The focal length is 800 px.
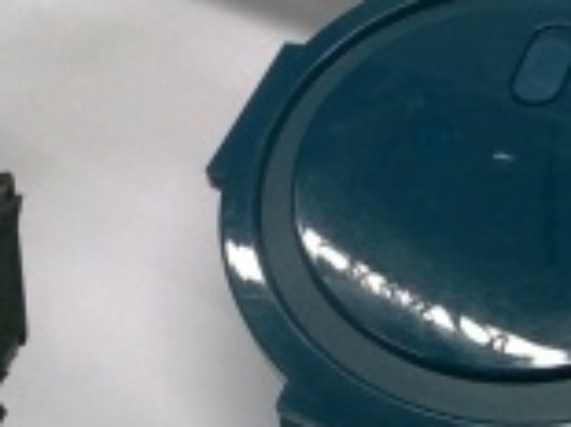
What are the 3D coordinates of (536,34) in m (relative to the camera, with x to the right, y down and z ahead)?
(0.066, -0.048, 0.215)

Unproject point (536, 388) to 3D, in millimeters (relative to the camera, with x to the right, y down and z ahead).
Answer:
(52, 36, 170)

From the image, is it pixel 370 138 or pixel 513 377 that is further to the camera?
pixel 370 138

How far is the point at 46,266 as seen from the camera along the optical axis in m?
0.310

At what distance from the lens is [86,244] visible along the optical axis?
12.25 inches

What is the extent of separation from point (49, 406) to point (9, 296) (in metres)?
0.203

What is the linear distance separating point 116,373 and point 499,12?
0.172 m

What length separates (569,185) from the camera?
0.189 meters

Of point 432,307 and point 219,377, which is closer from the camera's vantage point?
point 432,307

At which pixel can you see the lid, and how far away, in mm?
(550, 193), 189 mm

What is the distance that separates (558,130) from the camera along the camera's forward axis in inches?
7.77

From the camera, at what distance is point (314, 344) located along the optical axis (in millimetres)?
189

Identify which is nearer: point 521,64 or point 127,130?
point 521,64

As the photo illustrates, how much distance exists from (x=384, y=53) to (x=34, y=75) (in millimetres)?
207

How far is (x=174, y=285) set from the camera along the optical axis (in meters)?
0.291

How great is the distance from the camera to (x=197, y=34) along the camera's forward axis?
357 mm

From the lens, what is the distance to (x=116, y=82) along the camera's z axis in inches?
13.94

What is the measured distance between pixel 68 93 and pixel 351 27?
173mm
